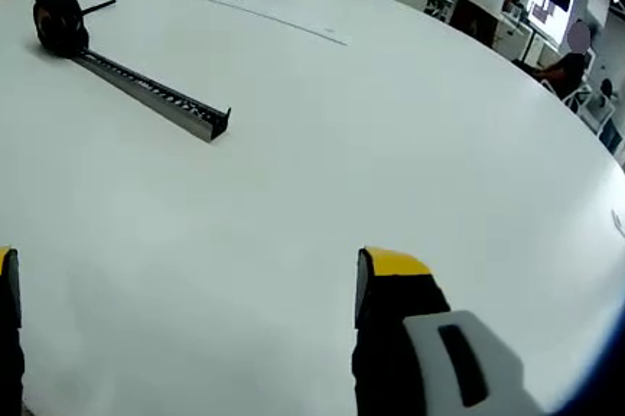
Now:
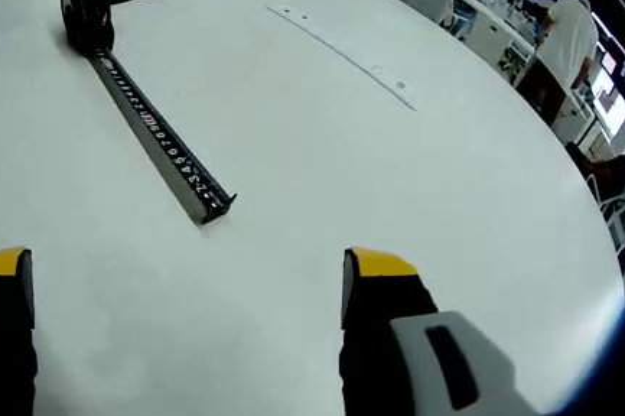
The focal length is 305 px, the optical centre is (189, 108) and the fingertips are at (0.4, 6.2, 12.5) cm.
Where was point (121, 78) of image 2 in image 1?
[106, 64]
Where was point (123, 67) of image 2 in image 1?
[107, 58]
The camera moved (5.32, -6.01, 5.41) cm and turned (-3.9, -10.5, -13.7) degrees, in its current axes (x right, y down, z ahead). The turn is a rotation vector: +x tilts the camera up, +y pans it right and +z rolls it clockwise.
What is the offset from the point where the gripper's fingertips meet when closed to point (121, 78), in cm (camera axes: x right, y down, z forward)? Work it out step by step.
In image 1: (106, 64)
Lens distortion: small
Without the rotation = (106, 64) rotated by (3.9, 10.5, 13.7) degrees = (177, 33)
Shift in x = 177 − 121 = 56 px
Pixels from centre = 177 − 189 = -12 px
Depth = (focal length × move right − pixels from centre × move ahead) ÷ shift = (305 × 5.32 − (-12) × 5.41) ÷ 56 = (1622.6 − (-64.92)) ÷ 56 = 1687.52 ÷ 56 = 30.1 cm
Right of the camera = (x − centre x) × depth ÷ focal length = (121 − 189) × 30.1 ÷ 305 = -6.7 cm
Down from the camera = (y − centre y) × depth ÷ focal length = (78 − 108) × 30.1 ÷ 305 = -3.0 cm
Offset = (right, down, depth) − fingertips = (-6.7, -3.0, 30.1) − (0.4, 6.2, 12.5) = (-7.1, -9.2, 17.6) cm
Between the fingers? no
